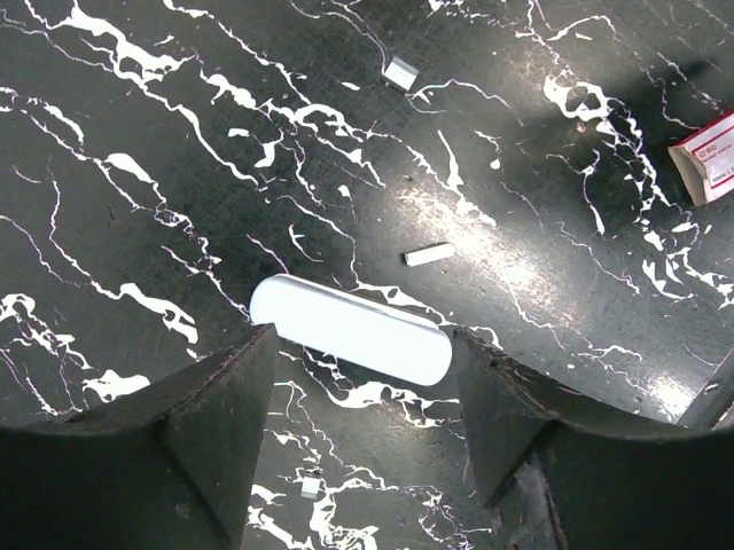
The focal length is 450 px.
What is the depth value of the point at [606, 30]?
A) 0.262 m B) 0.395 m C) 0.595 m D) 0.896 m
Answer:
A) 0.262 m
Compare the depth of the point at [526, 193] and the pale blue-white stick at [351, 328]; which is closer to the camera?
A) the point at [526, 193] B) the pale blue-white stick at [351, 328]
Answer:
B) the pale blue-white stick at [351, 328]
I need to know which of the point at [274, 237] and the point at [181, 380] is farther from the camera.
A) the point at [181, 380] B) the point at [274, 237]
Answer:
B) the point at [274, 237]
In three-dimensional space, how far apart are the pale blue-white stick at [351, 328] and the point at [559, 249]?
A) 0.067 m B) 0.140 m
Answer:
B) 0.140 m
